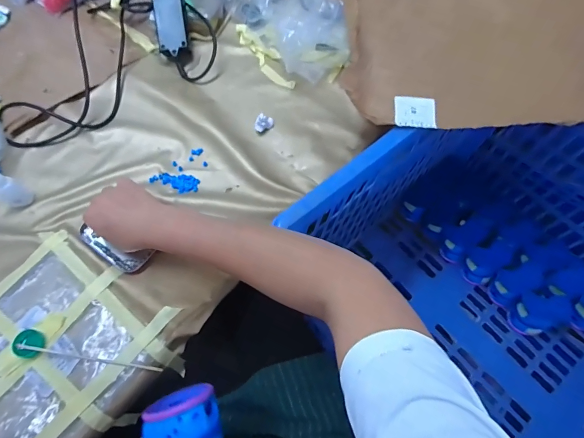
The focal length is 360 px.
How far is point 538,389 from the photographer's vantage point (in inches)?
32.25

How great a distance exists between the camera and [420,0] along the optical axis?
63.7cm

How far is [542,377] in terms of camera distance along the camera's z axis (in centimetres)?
82.8

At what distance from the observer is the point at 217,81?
0.62 metres

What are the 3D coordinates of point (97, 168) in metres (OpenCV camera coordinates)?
(-0.298, -0.077, 0.528)

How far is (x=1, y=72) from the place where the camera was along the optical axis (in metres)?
0.59

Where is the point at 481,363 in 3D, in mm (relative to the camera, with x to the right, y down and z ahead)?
(413, 319, 830)

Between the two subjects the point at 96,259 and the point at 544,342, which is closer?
the point at 96,259

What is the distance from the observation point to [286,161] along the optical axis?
561 millimetres

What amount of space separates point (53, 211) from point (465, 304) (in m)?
0.87

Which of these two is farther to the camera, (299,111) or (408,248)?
(408,248)

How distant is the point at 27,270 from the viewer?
17.51 inches

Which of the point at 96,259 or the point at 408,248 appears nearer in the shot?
the point at 96,259

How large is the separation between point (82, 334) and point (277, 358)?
0.26 meters

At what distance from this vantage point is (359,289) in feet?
1.05

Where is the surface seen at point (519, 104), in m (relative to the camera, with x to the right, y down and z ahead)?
(0.336, -0.171, 0.564)

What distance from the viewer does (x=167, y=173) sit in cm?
53.5

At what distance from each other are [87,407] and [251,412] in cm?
21.0

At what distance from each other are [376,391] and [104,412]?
332 millimetres

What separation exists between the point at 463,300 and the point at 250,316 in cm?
57.9

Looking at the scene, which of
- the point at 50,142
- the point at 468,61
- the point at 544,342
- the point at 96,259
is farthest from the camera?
the point at 544,342

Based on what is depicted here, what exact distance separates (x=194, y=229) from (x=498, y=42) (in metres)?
0.57

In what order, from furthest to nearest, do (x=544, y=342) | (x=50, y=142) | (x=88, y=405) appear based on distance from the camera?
(x=544, y=342) → (x=50, y=142) → (x=88, y=405)
